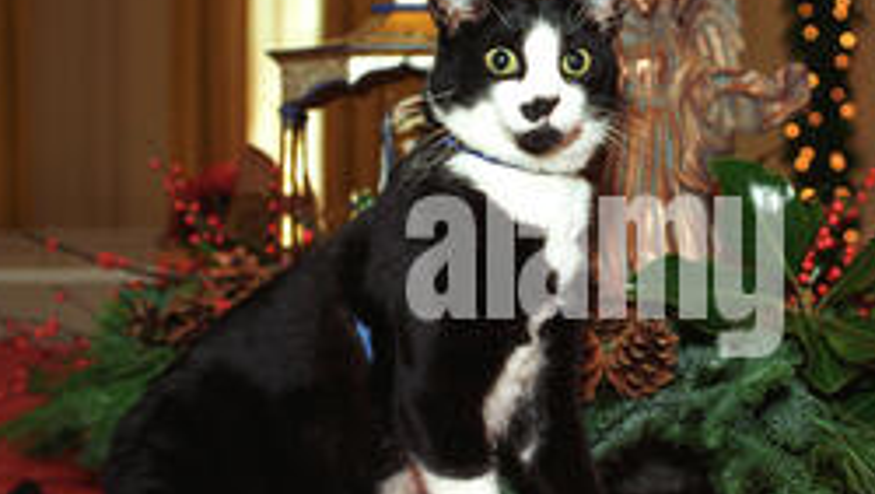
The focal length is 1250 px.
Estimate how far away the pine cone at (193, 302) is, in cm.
124.5
